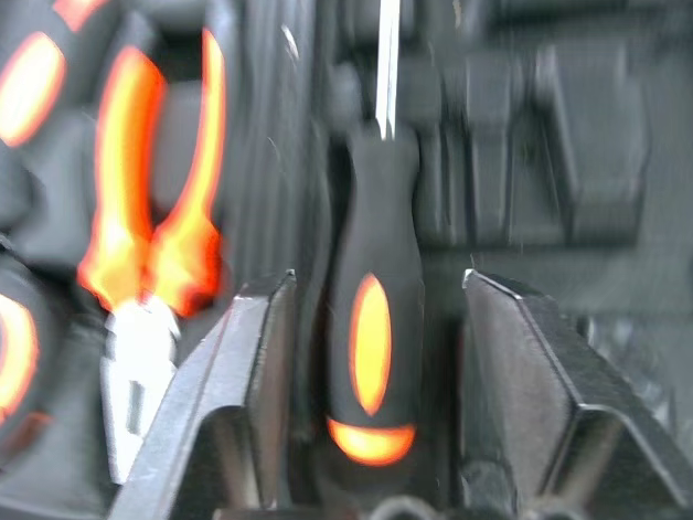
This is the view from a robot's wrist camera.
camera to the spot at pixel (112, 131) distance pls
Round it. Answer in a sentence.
The spot at pixel (112, 131) appears at a camera distance of 0.14 metres.
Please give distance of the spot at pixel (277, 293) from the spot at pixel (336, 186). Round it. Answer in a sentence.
The spot at pixel (277, 293) and the spot at pixel (336, 186) are 0.04 metres apart.
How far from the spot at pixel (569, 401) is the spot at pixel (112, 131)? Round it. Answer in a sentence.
The direct distance between the spot at pixel (112, 131) and the spot at pixel (569, 401) works out to 0.15 metres.
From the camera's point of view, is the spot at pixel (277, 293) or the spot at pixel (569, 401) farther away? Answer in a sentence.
Comparing how far the spot at pixel (569, 401) and the spot at pixel (277, 293) are from the camera, the farther is the spot at pixel (277, 293).
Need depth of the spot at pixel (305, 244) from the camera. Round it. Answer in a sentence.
Judging by eye, the spot at pixel (305, 244) is 0.12 metres from the camera.
